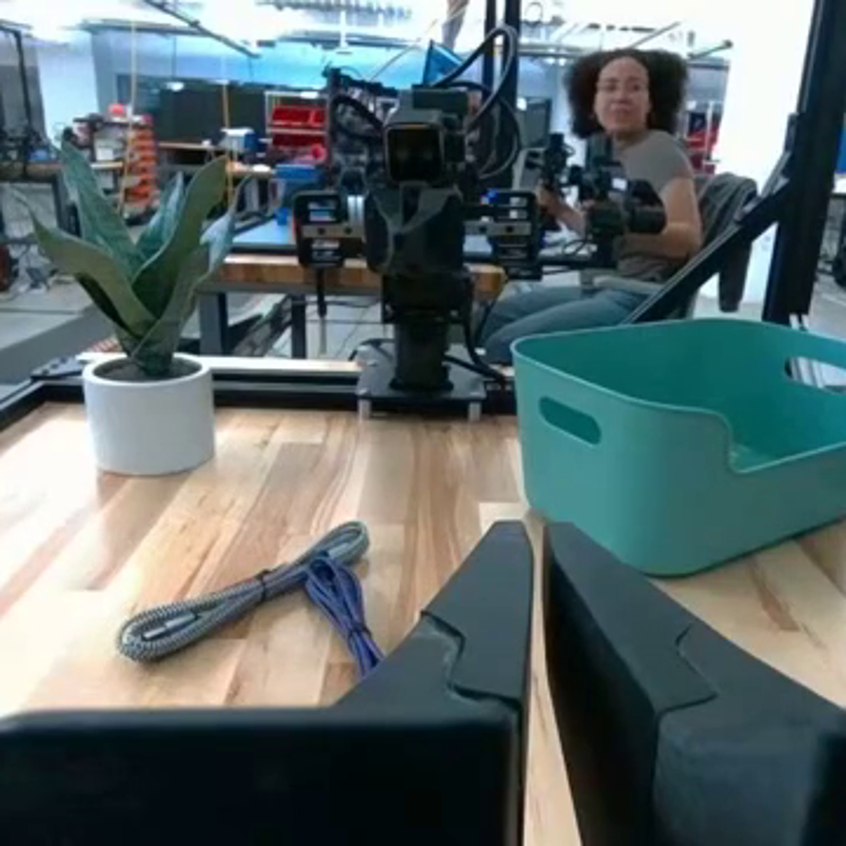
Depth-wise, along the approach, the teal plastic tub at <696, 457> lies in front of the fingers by 315 millimetres.
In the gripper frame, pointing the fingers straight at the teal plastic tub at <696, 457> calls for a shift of 112 millimetres right and 111 millimetres down.
